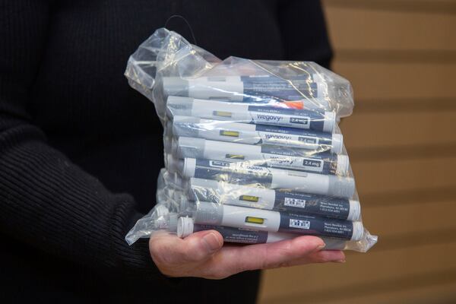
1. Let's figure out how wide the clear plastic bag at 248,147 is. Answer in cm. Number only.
16.2
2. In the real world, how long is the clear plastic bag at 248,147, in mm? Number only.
230
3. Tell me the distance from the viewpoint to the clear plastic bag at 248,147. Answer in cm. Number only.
63.9
